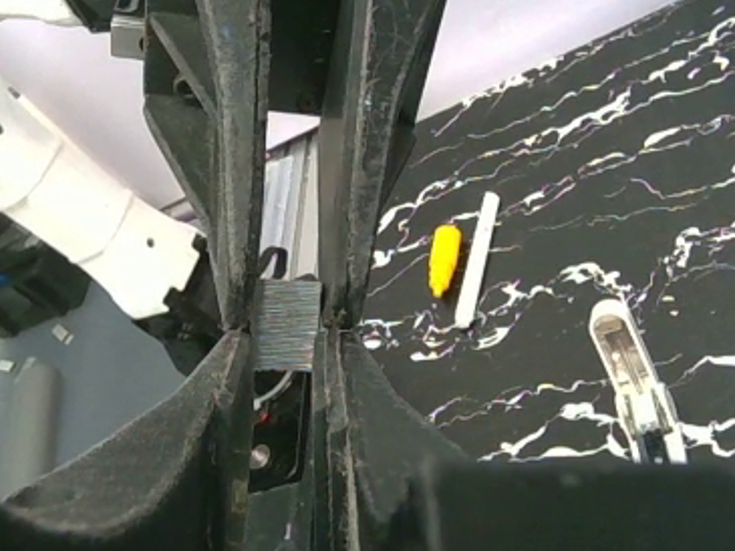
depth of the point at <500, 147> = 67.9 cm
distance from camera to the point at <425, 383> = 57.1 cm
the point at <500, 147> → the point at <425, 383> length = 22.7 cm
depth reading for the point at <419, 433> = 9.2 cm
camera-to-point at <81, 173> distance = 50.3 cm
